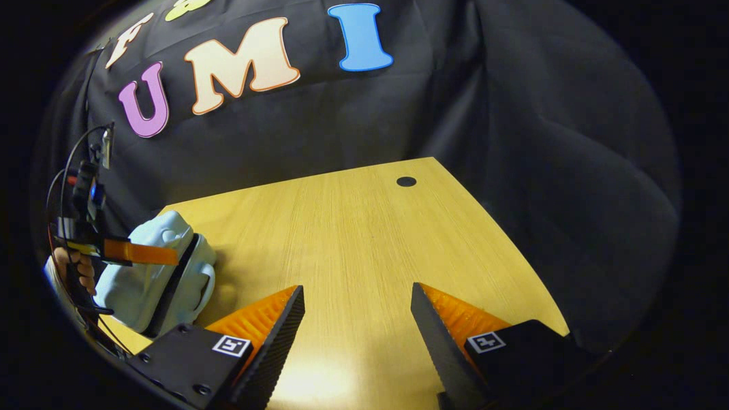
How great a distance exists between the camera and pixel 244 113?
59.8 centimetres

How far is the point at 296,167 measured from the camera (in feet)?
2.48

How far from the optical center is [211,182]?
0.72m

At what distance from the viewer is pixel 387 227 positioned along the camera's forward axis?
489 millimetres

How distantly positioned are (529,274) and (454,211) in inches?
9.93

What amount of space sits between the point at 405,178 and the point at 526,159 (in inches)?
19.26

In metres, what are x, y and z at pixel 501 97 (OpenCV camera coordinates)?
(0.534, -0.462, 0.626)

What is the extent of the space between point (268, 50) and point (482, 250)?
2.848 feet

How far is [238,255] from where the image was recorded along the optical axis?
459mm

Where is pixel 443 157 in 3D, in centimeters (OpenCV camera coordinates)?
(32.1, -21.4, 82.7)

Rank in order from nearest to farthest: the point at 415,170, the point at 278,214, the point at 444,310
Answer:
1. the point at 444,310
2. the point at 278,214
3. the point at 415,170

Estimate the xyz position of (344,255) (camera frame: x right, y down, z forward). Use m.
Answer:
(-0.040, 0.117, 0.435)

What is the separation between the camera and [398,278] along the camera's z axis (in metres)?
0.37

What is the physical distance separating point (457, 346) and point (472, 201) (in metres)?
0.51

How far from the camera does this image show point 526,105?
0.54 m

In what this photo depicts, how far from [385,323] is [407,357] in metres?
0.08

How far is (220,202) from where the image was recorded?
691mm

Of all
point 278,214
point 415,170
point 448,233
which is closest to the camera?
point 448,233

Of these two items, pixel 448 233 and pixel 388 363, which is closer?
pixel 388 363

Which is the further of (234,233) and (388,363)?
(234,233)

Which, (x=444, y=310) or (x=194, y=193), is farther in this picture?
(x=194, y=193)

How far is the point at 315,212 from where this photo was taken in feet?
1.90

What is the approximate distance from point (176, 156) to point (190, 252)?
0.59 meters
